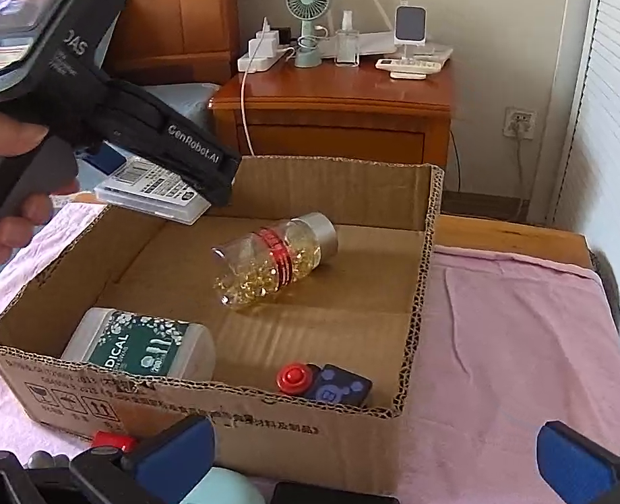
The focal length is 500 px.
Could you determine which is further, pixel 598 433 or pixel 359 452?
pixel 598 433

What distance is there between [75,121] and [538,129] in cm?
126.3

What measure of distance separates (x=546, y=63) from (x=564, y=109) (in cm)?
13.3

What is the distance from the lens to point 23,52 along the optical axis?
174mm

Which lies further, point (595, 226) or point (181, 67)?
point (181, 67)

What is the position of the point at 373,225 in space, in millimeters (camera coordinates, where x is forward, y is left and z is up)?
(429, -54, 23)

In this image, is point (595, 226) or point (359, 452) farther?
point (595, 226)

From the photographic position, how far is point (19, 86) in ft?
0.571

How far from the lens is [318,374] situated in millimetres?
267

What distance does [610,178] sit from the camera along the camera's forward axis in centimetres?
86.3

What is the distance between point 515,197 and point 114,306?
1.262 metres

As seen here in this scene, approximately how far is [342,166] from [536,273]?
182mm

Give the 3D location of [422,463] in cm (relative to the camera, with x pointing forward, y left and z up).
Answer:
(25.9, -6.2, -11.8)

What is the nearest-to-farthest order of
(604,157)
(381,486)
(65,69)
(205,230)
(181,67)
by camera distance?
1. (65,69)
2. (381,486)
3. (205,230)
4. (604,157)
5. (181,67)

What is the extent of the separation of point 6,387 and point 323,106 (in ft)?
2.442

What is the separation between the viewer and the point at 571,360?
0.302 m

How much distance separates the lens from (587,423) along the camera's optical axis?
0.841ft

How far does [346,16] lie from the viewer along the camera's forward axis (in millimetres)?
1000

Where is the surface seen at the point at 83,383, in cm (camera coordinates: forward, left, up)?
(23.8, 12.0, -6.5)

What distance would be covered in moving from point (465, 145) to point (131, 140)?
3.986 ft

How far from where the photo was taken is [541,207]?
133.3cm

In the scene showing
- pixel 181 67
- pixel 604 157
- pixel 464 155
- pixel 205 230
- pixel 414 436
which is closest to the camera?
pixel 414 436

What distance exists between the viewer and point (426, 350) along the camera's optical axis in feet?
1.075
